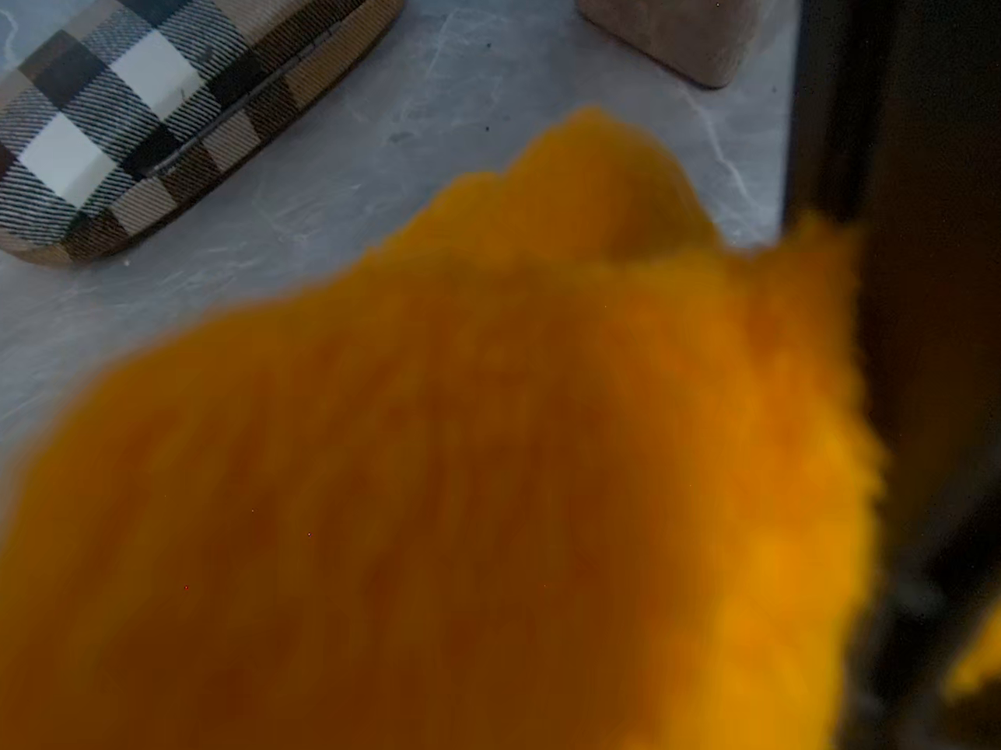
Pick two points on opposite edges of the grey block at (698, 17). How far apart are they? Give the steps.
Physical span ≈ 5.9 cm
Edge pixels: (586, 17), (768, 17)
Span in pixels = 768 - 586 = 182 px
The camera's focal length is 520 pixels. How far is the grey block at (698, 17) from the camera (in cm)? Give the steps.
Depth = focal length × physical span / span in pixels = 520 × 5.9 / 182 = 16.9 cm
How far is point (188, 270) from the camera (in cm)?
16.8
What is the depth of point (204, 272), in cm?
16.8
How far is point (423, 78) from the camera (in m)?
0.185
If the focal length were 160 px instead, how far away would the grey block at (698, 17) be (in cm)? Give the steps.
Depth = focal length × physical span / span in pixels = 160 × 5.9 / 182 = 5.2 cm
